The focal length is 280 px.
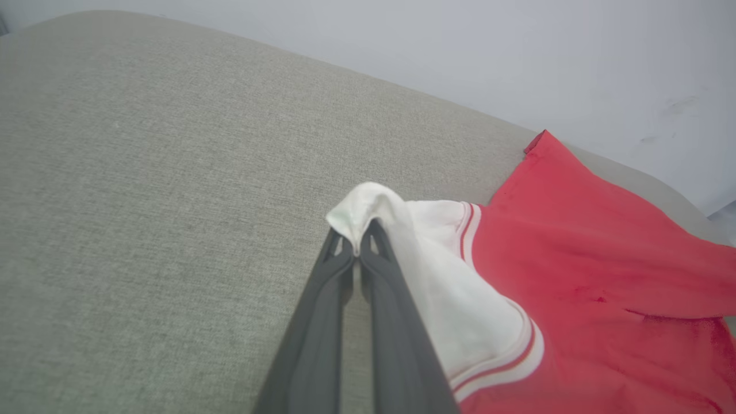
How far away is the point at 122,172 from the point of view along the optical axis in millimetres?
177

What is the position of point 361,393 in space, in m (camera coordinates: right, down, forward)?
(-0.003, 0.103, 0.143)

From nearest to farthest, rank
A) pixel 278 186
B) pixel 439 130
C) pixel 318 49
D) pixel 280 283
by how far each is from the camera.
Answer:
pixel 280 283, pixel 278 186, pixel 439 130, pixel 318 49

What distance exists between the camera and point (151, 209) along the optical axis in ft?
0.55

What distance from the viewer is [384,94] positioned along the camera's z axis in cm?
37.6

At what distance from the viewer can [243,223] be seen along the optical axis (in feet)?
0.59

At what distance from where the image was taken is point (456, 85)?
60.4cm

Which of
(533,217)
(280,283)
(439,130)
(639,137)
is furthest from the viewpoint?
(639,137)

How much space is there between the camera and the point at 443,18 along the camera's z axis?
1.694ft

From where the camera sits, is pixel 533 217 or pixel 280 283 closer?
pixel 280 283

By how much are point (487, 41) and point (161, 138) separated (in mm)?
570

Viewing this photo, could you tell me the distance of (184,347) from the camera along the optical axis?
0.13 metres

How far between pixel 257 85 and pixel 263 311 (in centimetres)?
23.4

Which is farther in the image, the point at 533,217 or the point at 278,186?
the point at 533,217

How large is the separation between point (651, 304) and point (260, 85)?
16.55 inches

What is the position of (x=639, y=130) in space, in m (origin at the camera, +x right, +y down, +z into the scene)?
(0.664, -0.156, 0.661)

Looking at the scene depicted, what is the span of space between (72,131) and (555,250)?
0.38 meters

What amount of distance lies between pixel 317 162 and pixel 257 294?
0.12 m

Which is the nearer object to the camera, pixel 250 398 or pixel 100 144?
pixel 250 398

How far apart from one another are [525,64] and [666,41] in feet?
0.90

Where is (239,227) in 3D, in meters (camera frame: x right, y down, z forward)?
(-0.079, 0.020, 0.176)

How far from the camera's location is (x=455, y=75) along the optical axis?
588mm

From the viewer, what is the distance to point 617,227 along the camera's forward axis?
0.990 ft
